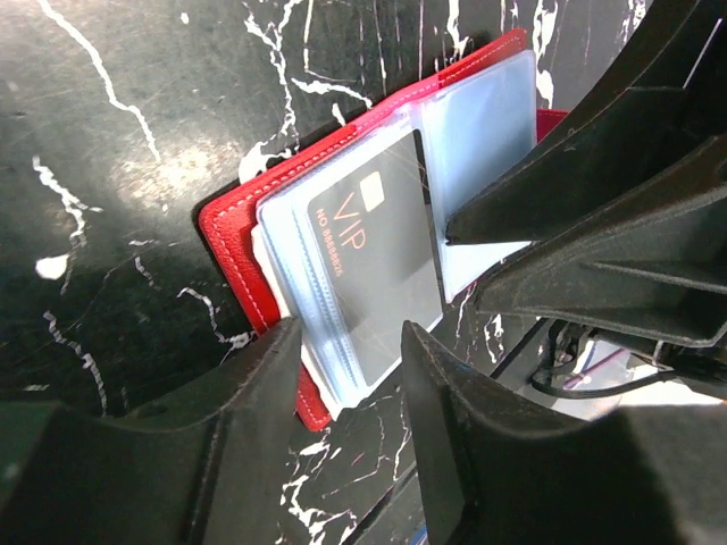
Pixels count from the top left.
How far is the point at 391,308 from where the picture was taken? about 6.8 in
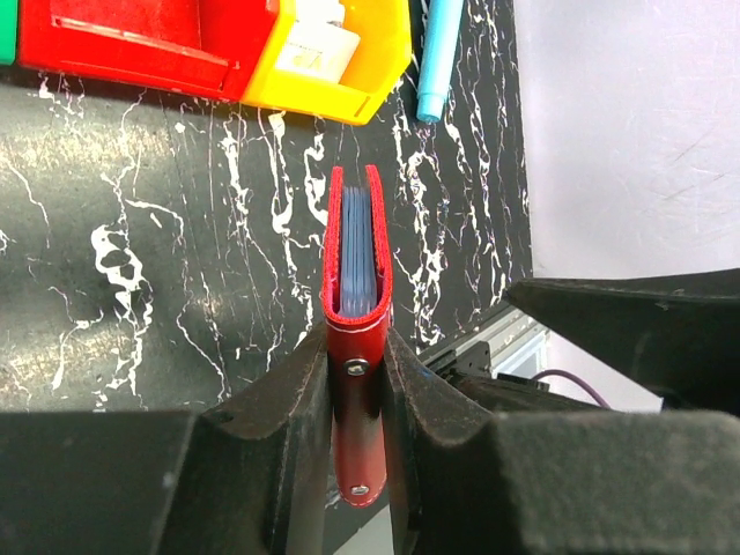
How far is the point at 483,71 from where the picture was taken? about 22.2 in
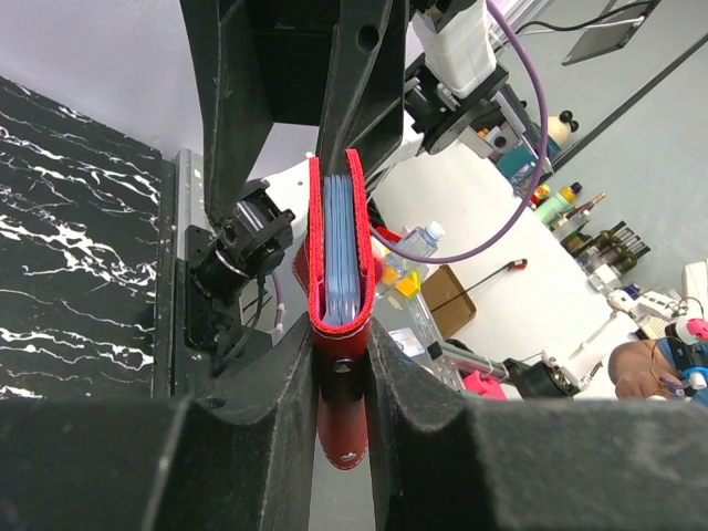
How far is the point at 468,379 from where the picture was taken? about 34.3 in
